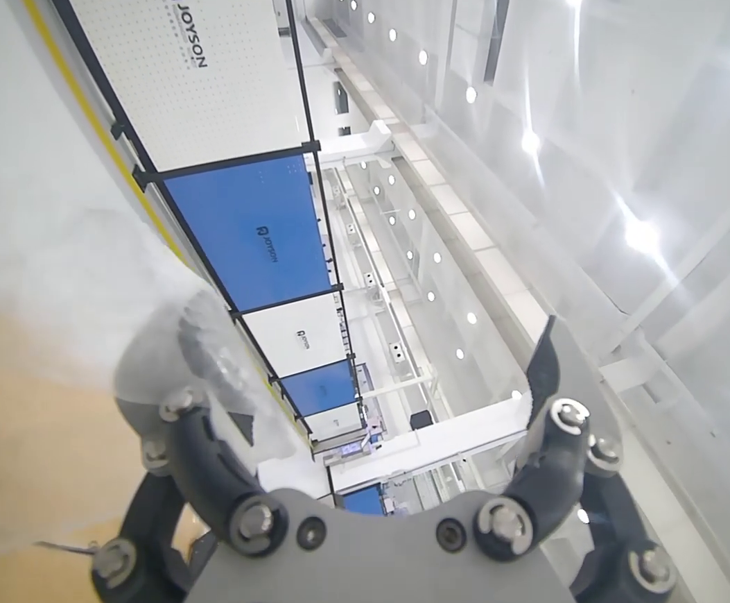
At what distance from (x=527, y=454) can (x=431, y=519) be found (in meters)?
0.032

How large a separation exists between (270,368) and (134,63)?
10.290 feet

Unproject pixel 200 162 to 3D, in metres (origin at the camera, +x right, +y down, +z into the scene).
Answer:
(-1.067, -0.897, 2.149)

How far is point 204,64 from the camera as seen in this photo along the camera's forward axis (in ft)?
5.779

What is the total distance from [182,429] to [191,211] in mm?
2697

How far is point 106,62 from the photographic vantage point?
165.1cm

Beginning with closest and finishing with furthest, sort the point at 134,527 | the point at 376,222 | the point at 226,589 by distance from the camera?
the point at 226,589, the point at 134,527, the point at 376,222

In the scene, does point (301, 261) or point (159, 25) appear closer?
point (159, 25)

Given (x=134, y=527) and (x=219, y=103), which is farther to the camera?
(x=219, y=103)

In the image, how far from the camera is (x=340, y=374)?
4528mm

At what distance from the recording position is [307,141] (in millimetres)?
2212

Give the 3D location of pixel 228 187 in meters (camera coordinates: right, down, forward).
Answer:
(-0.947, -0.795, 2.314)

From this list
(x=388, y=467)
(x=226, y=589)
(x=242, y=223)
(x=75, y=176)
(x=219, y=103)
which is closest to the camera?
(x=226, y=589)

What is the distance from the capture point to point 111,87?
1740 millimetres

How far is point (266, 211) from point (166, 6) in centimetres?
125.8

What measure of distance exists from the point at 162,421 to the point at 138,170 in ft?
8.624

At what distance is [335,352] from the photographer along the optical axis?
13.694 ft

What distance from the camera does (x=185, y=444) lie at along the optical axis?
0.234 feet

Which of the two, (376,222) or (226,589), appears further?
(376,222)

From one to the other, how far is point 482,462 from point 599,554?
7.657 meters

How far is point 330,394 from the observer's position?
4.859m

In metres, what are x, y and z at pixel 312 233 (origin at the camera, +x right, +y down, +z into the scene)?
(-0.433, -0.567, 2.777)

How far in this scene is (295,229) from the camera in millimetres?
2706
